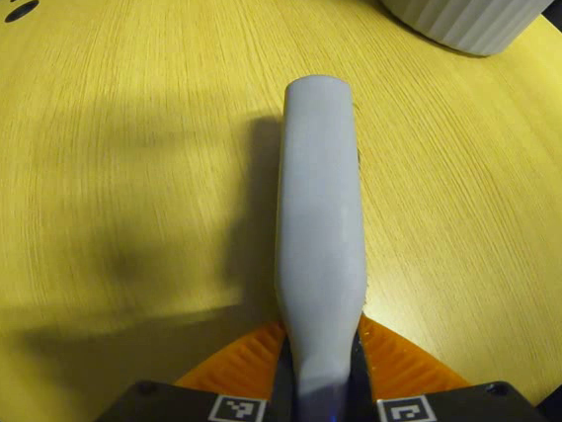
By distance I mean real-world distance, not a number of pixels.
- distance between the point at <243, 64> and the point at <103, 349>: 22.9 cm
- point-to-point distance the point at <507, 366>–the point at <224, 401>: 20.1 cm
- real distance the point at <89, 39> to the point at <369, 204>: 28.2 cm
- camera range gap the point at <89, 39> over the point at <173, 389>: 12.9 cm
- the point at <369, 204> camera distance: 18.3 cm
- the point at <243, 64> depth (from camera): 20.5 cm
